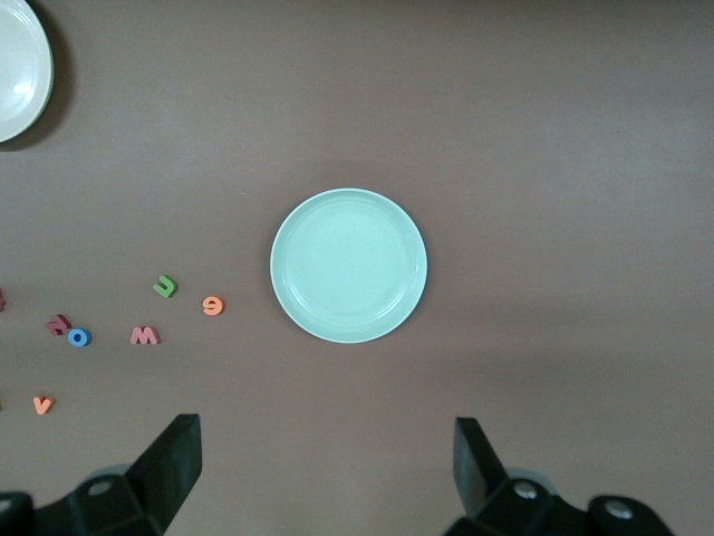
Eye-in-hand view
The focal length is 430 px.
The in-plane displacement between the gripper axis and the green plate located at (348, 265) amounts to 0.0 inches right and 0.7 inches up.
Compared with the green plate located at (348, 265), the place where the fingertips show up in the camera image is lower.
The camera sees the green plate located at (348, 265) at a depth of 22.4 inches.
